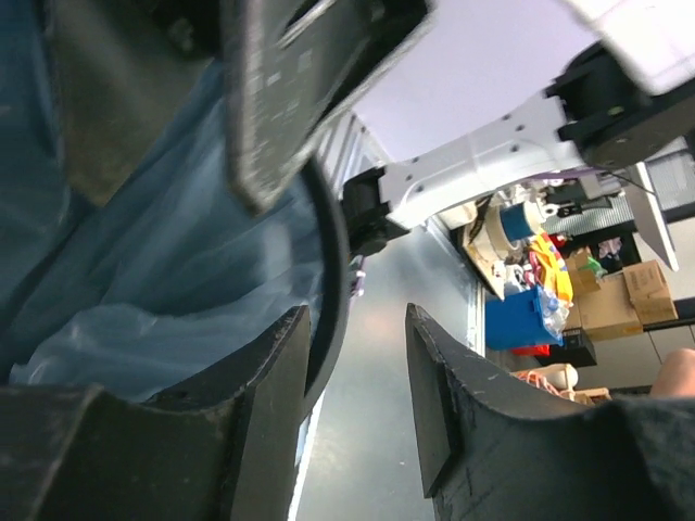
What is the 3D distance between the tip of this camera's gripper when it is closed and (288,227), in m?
0.072

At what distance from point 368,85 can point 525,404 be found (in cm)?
8.7

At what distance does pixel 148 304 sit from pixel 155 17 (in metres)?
0.140

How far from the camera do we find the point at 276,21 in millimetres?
88

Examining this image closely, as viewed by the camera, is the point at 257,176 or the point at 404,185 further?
the point at 404,185

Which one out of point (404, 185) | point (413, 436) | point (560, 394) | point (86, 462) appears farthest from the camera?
point (560, 394)

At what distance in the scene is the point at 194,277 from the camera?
214mm

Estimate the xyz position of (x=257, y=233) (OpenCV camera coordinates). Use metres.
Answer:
(-0.046, -0.013, 0.204)

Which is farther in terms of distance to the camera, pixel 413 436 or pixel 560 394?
pixel 560 394

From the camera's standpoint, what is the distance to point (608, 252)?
13.526 ft

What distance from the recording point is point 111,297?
230mm

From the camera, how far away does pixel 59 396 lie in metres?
0.034

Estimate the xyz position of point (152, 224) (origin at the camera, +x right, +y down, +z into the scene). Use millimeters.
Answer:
(-111, -21, 235)

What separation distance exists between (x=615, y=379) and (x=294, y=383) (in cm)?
470.1

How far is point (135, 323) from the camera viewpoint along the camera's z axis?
21.3 centimetres

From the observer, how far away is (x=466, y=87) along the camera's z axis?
0.721m

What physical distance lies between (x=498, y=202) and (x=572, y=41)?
411 millimetres

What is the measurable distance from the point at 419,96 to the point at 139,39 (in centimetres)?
67.2

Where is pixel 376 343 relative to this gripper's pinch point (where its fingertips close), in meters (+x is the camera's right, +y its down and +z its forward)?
(0.034, 0.105, 0.494)

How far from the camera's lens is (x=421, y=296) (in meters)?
0.797

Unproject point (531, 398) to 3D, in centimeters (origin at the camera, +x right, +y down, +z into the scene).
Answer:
(3.0, 2.3, 7.1)

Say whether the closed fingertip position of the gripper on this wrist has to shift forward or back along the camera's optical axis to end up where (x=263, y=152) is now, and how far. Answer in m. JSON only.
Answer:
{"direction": "back", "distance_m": 0.057}

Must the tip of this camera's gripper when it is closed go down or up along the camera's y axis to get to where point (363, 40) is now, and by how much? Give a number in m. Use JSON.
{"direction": "up", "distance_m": 0.079}

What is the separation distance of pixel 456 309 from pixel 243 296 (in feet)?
2.478

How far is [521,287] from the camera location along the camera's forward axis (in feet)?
9.768

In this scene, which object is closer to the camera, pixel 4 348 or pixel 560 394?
pixel 4 348

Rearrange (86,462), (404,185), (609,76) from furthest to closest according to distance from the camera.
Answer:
(404,185)
(609,76)
(86,462)
